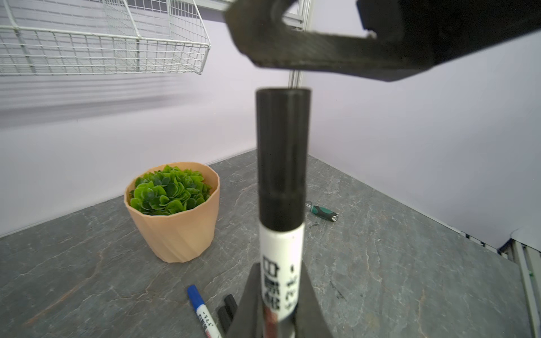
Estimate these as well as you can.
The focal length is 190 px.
the spot at column 150, row 124 depth estimate (millimeters)	458
the spot at column 125, row 199 observed depth (millimeters)	270
distance to the spot at column 402, row 204 minus distance to the spot at column 458, row 308 (millimeters)	214
dist the spot at column 499, row 232 to the spot at column 402, row 204 (millimeters)	220
the spot at column 440, row 198 range from camera (millimeters)	524
the spot at column 498, row 293 z-depth (millimeters)	348
Distance (the spot at column 498, row 293, the spot at column 125, row 199) (millimeters)	650
distance from camera to the spot at column 499, row 232 (millimeters)	476
